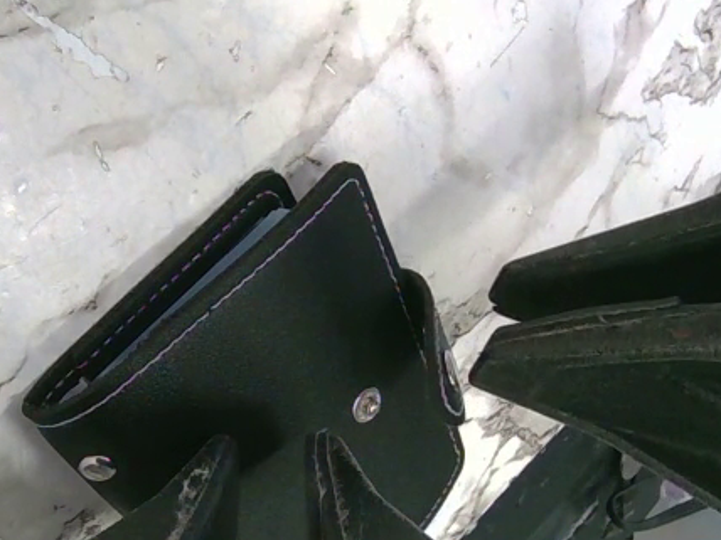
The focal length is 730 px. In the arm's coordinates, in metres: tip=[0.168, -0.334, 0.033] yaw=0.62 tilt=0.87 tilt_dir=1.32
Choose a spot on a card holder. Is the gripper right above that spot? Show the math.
Card holder: at (270, 342)
Where the gripper would land: (254, 439)
Gap right in the picture ≈ 0.004 m
Gap up in the picture ≈ 0.021 m
Picture right, in the arm's axes = (cos(yaw), sin(yaw)) = (cos(0.62), sin(0.62)) = (0.814, 0.581)
Picture up, in the arm's axes = (-sin(yaw), cos(yaw)) = (-0.581, 0.814)
Move = gap right · picture right + gap up · picture up = 0.004 · (0.814, 0.581) + 0.021 · (-0.581, 0.814) = (-0.009, 0.019) m
New position = tip + move = (0.168, -0.334) + (-0.009, 0.019) = (0.159, -0.315) m
Distance to move = √((-0.009)² + 0.019²) = 0.021 m
Lined up (within 0.02 m)? 0.021 ≥ 0.02, so no
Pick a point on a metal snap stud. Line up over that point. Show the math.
Metal snap stud: at (369, 399)
Where the gripper would land: (254, 439)
Gap right in the picture ≈ 0.034 m
Gap up in the picture ≈ -0.001 m
Picture right, in the arm's axes = (cos(yaw), sin(yaw)) = (cos(0.62), sin(0.62)) = (0.814, 0.581)
Picture up, in the arm's axes = (-sin(yaw), cos(yaw)) = (-0.581, 0.814)
Move = gap right · picture right + gap up · picture up = 0.034 · (0.814, 0.581) + (-0.001) · (-0.581, 0.814) = (0.028, 0.019) m
New position = tip + move = (0.168, -0.334) + (0.028, 0.019) = (0.196, -0.315) m
Distance to move = √(0.028² + 0.019²) = 0.034 m
Already lined up (within 0.02 m)? 0.034 ≥ 0.02, so no
